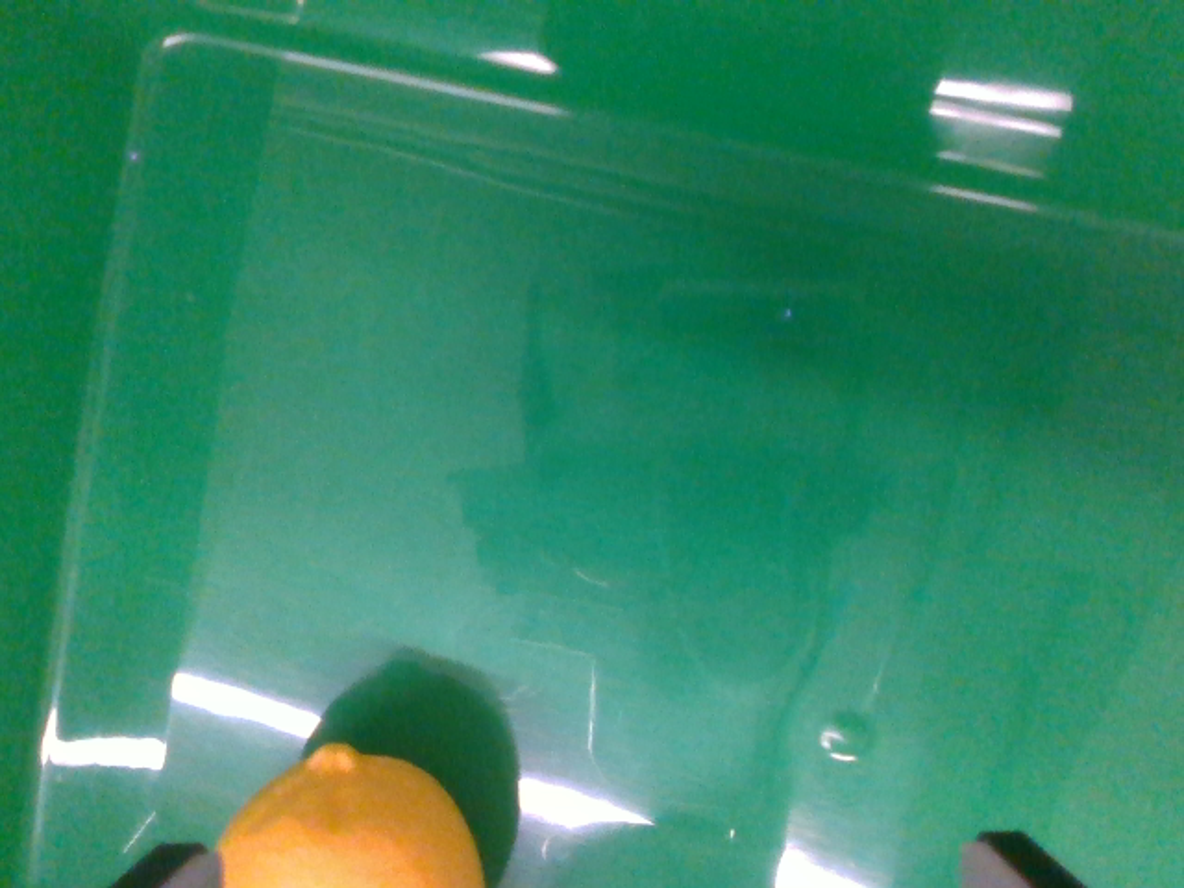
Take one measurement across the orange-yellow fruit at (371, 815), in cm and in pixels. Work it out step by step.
True size: about 4.2 cm
Opposite edges: (237, 815), (461, 815)
Apparent size = 461 - 237 = 224 px
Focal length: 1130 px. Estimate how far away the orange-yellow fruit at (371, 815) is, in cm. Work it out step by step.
Depth = focal length * true size / apparent size = 1130 * 4.2 / 224 = 21.2 cm
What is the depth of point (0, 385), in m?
0.219
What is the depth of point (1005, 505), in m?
0.236
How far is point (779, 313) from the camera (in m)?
0.235
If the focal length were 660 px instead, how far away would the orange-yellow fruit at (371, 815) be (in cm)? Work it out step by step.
Depth = focal length * true size / apparent size = 660 * 4.2 / 224 = 12.4 cm
